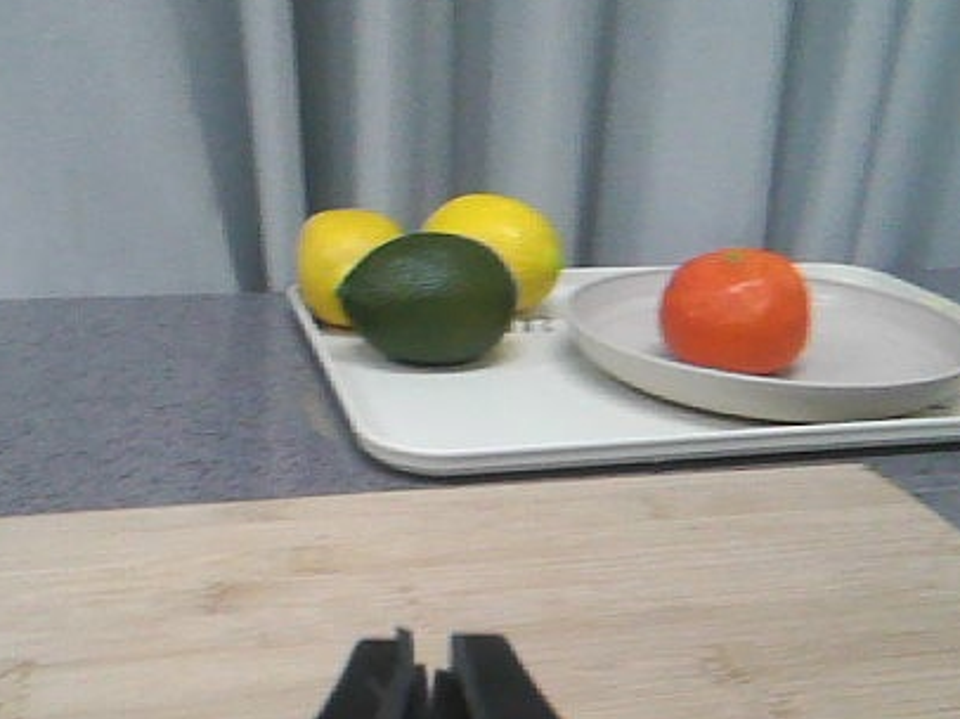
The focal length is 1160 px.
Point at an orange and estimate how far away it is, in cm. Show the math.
Location: (736, 311)
Edge pixels: (660, 311), (809, 311)
Apparent size = 809 - 660 = 149 px
Actual size ≈ 6.8 cm
Distance = focal length × actual size / apparent size = 1160 × 6.8 / 149 = 52.9 cm
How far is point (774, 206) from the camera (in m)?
0.805
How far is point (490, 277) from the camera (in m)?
0.552
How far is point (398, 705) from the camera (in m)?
0.105
